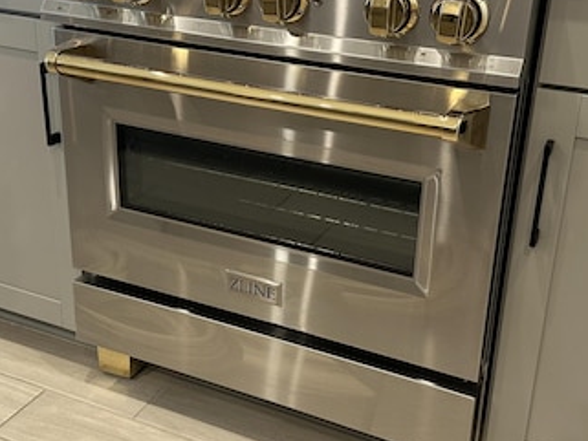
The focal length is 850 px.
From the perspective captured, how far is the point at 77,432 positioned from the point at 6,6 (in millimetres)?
805

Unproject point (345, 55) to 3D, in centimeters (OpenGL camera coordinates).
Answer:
(7, 24, -123)

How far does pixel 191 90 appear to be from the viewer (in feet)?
4.36

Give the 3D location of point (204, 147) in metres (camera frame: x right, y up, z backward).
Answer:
(-0.15, 0.12, -1.42)

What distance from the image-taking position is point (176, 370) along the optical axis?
1.65 metres

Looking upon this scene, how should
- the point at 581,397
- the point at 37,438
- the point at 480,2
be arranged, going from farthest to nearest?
the point at 37,438 > the point at 581,397 > the point at 480,2

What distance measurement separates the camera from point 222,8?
4.14 ft

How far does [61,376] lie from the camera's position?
1.79 metres

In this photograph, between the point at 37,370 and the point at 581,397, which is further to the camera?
the point at 37,370

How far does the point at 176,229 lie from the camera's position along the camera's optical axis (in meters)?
1.51

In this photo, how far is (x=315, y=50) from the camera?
1247mm

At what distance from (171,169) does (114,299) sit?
326 millimetres

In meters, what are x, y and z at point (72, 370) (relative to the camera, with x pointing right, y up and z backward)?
(-0.47, -0.32, -1.81)

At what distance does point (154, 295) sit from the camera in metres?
1.63

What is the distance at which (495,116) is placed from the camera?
3.86 feet

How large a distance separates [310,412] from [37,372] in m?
0.63

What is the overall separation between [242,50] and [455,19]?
0.35m

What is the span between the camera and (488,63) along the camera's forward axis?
115 centimetres

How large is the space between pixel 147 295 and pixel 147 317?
4cm

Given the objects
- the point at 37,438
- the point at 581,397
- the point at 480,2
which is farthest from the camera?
the point at 37,438

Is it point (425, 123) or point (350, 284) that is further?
point (350, 284)

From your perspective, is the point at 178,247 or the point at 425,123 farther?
the point at 178,247

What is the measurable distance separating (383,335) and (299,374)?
0.19 meters
